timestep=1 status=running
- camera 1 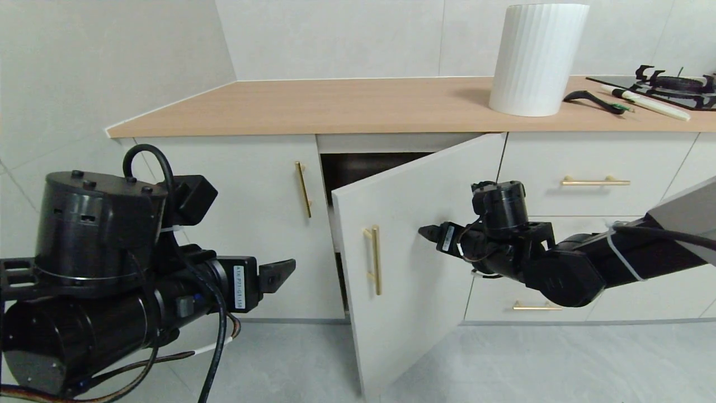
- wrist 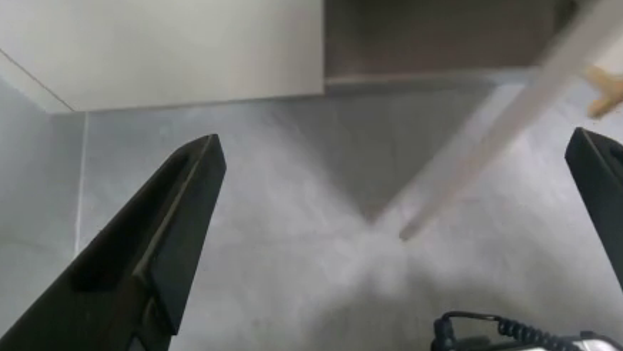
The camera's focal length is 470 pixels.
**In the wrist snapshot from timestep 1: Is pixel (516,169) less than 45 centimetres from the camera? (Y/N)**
N

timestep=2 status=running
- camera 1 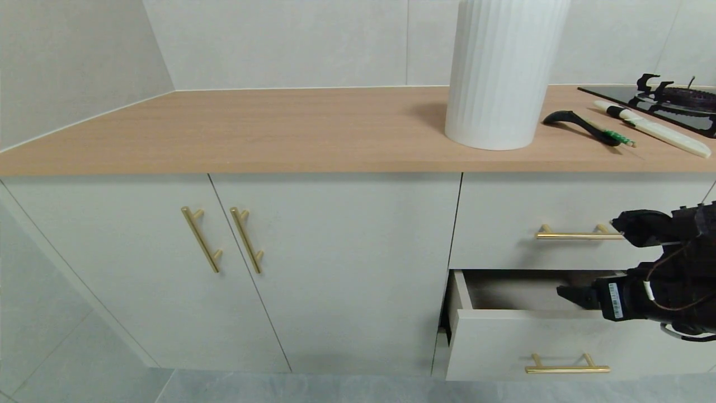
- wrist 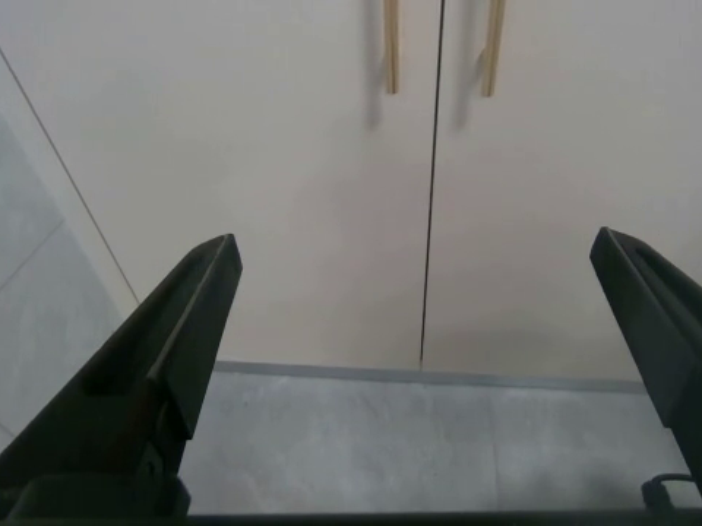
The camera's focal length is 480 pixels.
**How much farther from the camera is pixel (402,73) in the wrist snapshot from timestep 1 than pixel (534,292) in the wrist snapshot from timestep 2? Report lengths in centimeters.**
17.7 centimetres

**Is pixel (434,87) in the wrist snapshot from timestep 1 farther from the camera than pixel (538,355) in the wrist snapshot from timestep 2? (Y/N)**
Y

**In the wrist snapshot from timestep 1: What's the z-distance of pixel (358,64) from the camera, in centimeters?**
74.5 centimetres

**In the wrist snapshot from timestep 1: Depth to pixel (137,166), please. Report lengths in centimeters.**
83.3 centimetres

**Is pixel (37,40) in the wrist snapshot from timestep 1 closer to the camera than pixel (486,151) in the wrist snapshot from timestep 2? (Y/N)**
N

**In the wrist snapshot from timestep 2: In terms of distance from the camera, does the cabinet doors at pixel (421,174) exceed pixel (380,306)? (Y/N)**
N

